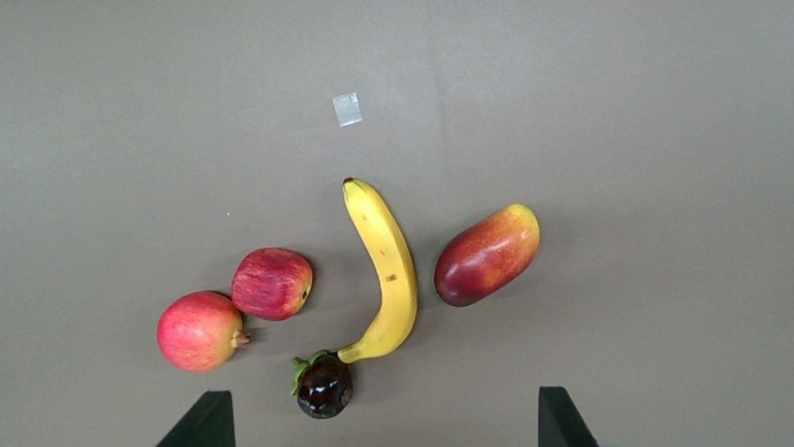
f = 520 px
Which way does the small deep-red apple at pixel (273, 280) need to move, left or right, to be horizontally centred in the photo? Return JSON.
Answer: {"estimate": "right"}
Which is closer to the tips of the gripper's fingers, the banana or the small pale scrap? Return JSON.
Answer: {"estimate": "banana"}
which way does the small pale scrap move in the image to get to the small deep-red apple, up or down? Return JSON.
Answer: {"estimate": "down"}
